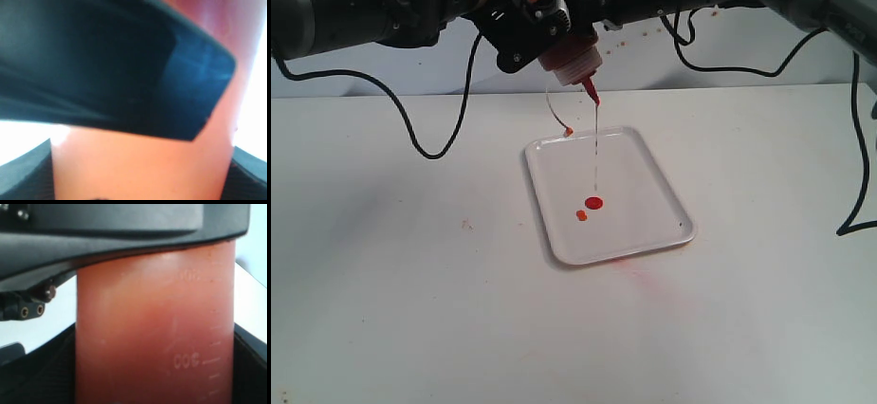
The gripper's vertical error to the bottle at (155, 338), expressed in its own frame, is 29mm up.
